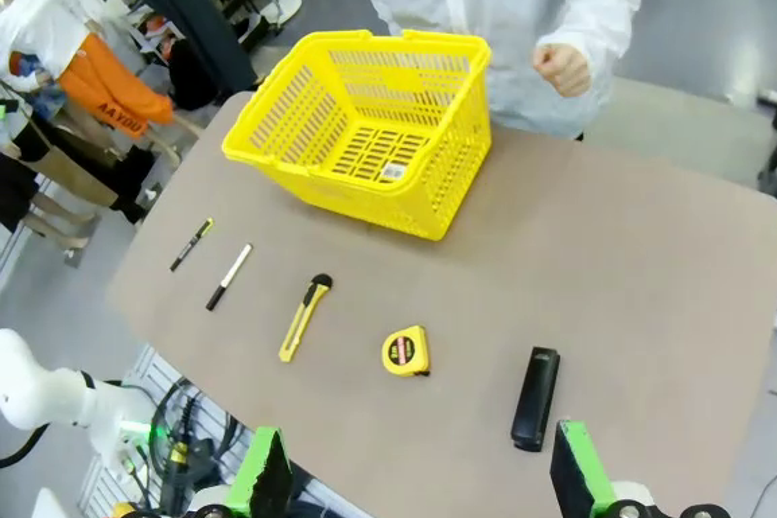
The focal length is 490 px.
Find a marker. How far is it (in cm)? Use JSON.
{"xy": [247, 249], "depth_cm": 82.3}
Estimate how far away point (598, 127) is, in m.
1.797
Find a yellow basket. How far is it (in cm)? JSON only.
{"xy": [369, 124], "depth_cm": 84.4}
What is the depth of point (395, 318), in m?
0.673
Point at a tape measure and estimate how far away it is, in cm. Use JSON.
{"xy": [406, 349], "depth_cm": 62.4}
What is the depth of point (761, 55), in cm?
168.4
